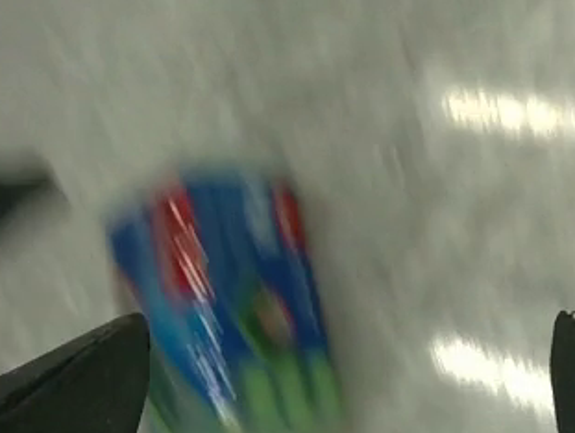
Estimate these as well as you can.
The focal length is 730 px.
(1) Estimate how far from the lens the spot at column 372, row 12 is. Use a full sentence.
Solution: From the viewpoint of this photo, the spot at column 372, row 12 is 13.3 inches away.
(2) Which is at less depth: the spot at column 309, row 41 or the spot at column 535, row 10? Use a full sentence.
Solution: Between the spot at column 309, row 41 and the spot at column 535, row 10, the one closer to the camera is the spot at column 535, row 10.
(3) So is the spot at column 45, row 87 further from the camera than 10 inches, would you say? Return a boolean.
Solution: True
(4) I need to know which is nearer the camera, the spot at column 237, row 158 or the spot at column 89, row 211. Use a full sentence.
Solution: Looking at the spot at column 237, row 158 and the spot at column 89, row 211, what sits nearer the lens is the spot at column 237, row 158.
